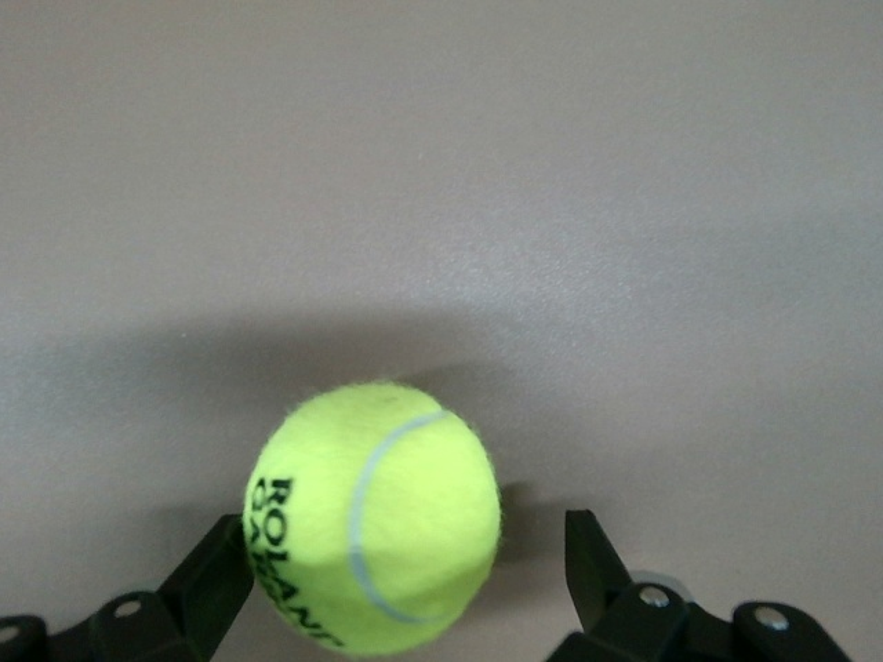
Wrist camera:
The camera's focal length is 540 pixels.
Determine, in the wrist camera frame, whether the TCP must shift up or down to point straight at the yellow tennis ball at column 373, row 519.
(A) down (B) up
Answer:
B
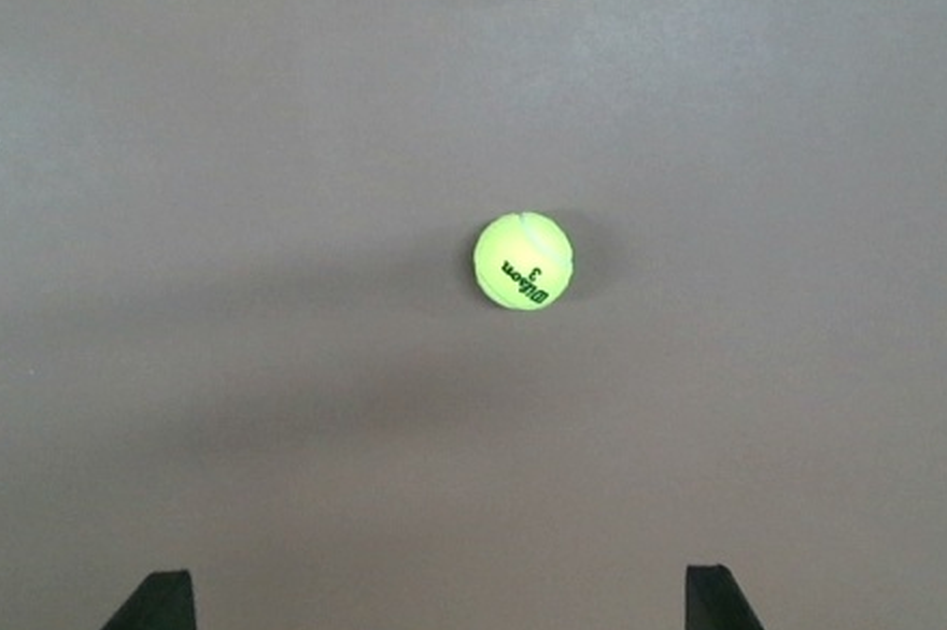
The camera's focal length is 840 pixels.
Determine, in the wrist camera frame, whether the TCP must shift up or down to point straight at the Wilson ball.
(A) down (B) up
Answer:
B
